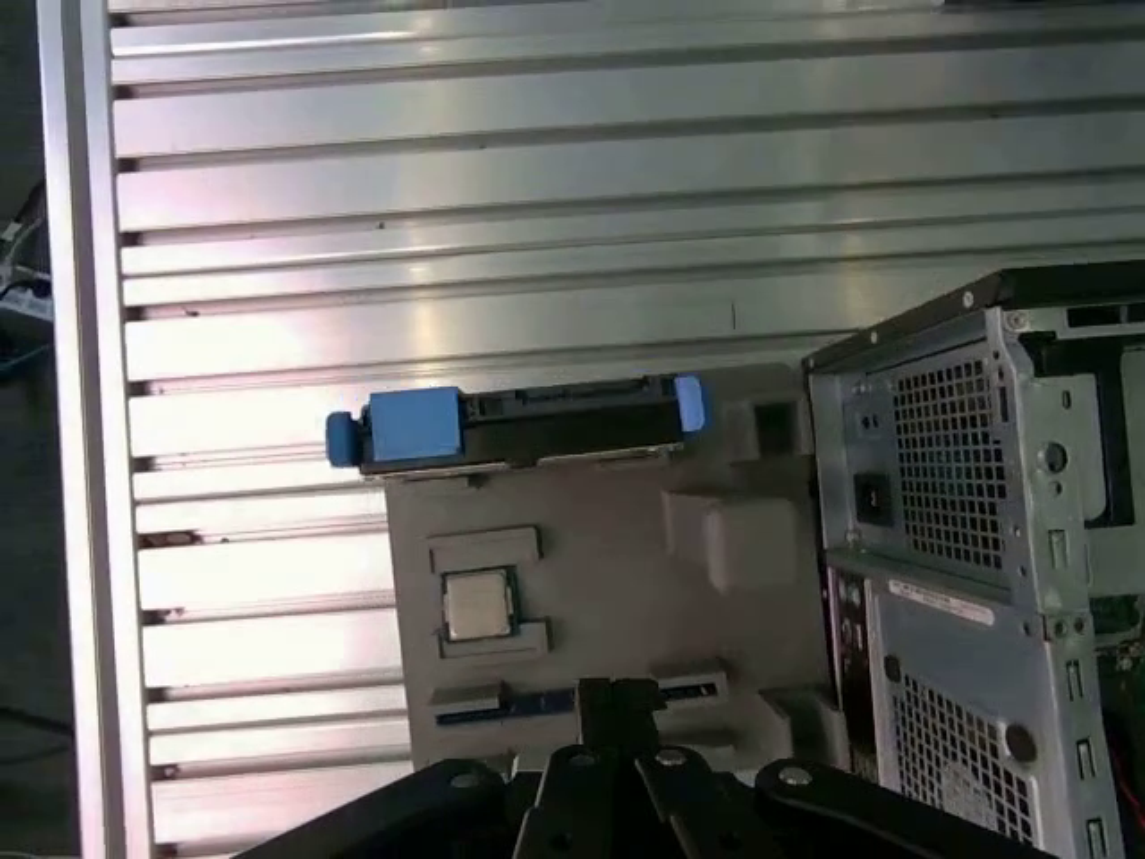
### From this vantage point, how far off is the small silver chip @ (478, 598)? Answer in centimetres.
About 35 centimetres

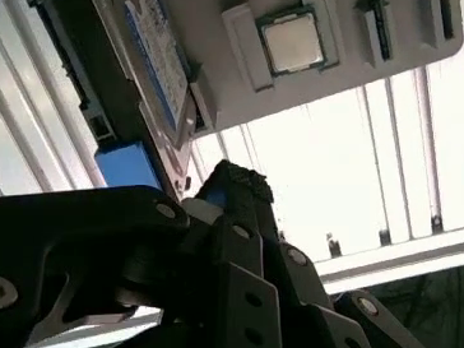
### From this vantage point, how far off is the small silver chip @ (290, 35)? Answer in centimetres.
About 31 centimetres

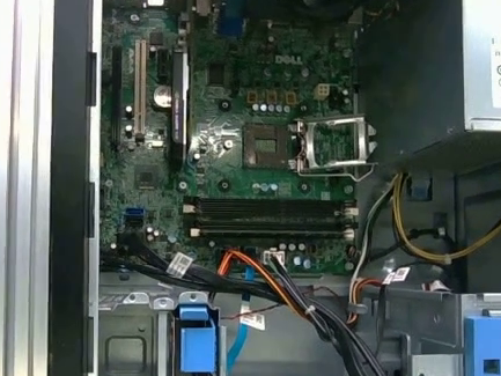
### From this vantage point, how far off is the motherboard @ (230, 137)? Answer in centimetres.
About 42 centimetres

